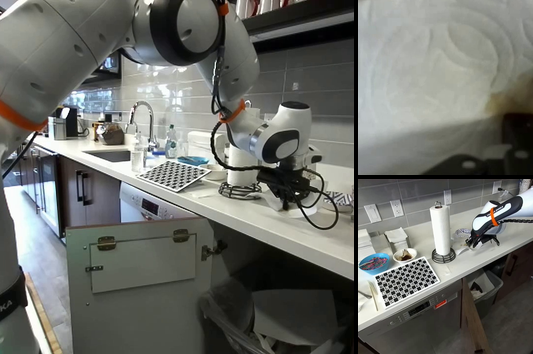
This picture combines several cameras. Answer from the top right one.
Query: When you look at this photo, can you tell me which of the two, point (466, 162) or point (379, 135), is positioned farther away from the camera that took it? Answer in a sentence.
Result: Out of point (466, 162) and point (379, 135), the one further from the camera is point (379, 135).
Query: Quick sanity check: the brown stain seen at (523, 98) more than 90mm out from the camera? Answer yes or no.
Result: Yes
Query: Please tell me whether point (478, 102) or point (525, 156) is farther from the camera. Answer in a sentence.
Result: In terms of distance to the camera, between point (478, 102) and point (525, 156) the larger belongs to point (478, 102).
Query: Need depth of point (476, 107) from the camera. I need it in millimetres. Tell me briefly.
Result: The distance between the lens and point (476, 107) is 150mm.
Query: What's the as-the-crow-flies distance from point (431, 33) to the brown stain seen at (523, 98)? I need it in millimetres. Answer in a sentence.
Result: distance from point (431, 33) to the brown stain seen at (523, 98) is roughly 47mm
